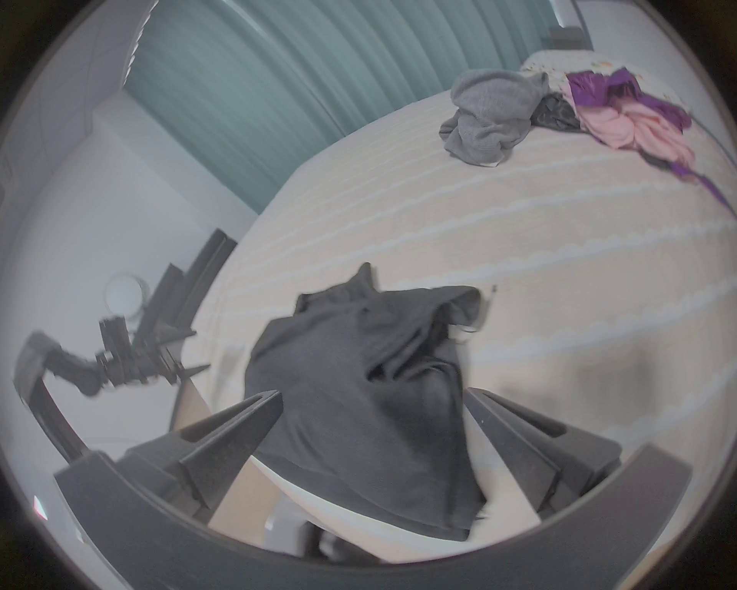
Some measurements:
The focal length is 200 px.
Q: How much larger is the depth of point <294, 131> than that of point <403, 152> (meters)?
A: ~0.877 m.
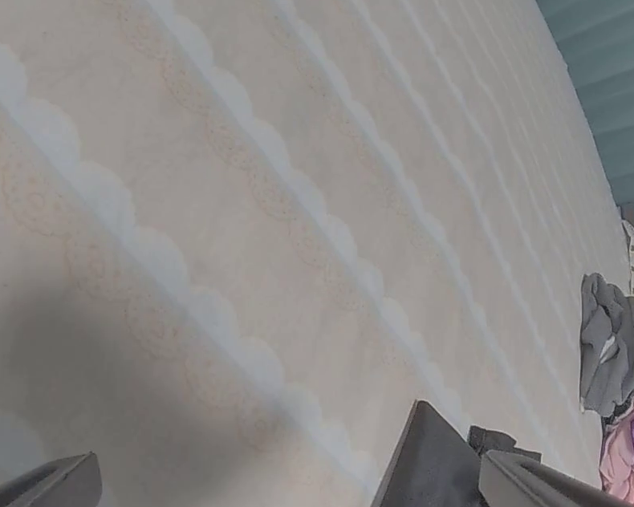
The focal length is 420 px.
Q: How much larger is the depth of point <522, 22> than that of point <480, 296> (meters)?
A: ~0.389 m.
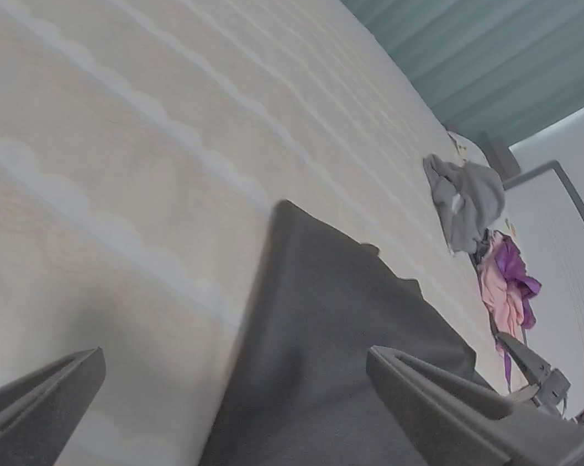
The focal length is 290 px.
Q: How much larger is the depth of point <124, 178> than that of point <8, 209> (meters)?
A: ~0.043 m.
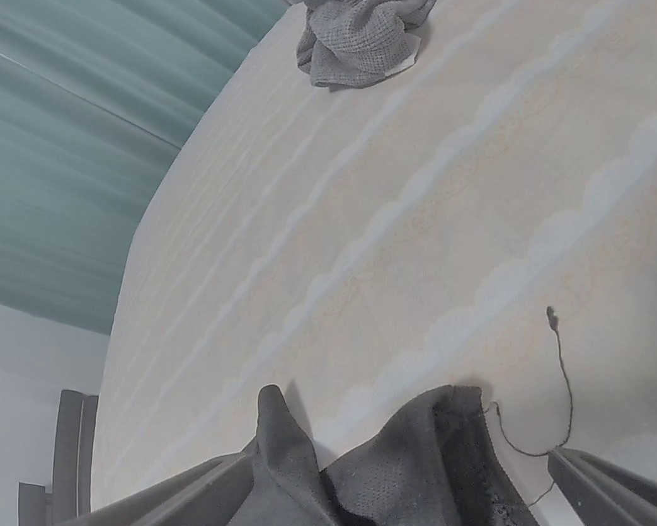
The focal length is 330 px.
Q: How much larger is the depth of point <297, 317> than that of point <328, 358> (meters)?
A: ~0.034 m.
